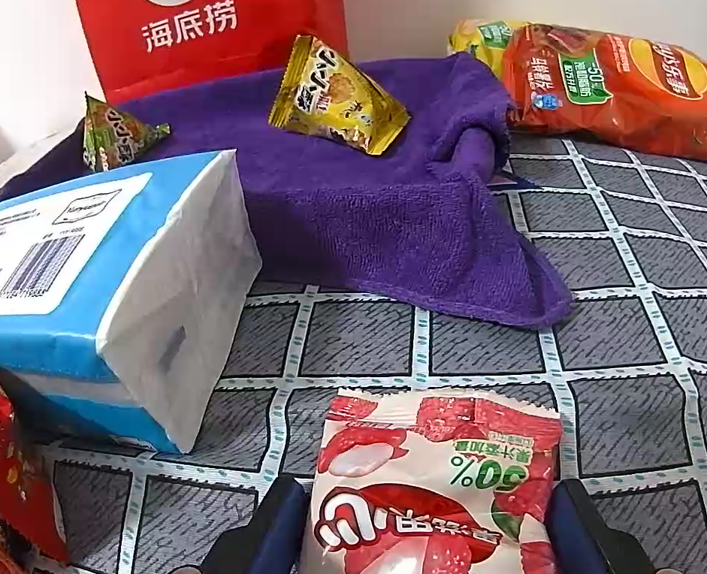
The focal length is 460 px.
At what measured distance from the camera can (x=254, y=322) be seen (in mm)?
170

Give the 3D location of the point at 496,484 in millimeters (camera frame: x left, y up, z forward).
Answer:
(-32, -44, 93)

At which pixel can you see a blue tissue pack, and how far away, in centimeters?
[104,303], 10.3 centimeters

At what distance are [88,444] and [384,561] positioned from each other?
110 millimetres

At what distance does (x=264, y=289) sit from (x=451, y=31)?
378 millimetres

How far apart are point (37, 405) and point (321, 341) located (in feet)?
0.34

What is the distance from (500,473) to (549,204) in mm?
148

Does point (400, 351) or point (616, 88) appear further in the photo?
point (616, 88)

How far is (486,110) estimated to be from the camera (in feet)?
0.64

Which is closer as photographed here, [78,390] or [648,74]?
[78,390]

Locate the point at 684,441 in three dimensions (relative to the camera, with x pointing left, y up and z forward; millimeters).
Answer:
(-94, -41, 102)

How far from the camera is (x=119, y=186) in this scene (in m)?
0.14

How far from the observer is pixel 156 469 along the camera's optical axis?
12.4 centimetres

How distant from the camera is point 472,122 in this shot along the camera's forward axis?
0.20m

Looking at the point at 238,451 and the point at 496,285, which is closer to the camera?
the point at 238,451

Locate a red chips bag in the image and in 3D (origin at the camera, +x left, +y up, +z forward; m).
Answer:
(629,85), at (-0.168, 0.140, 0.239)

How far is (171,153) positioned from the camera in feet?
1.03

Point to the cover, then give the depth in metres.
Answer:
(682, 325), 0.135 metres

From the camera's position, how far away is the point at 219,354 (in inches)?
6.03

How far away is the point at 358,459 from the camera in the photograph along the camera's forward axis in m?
0.10
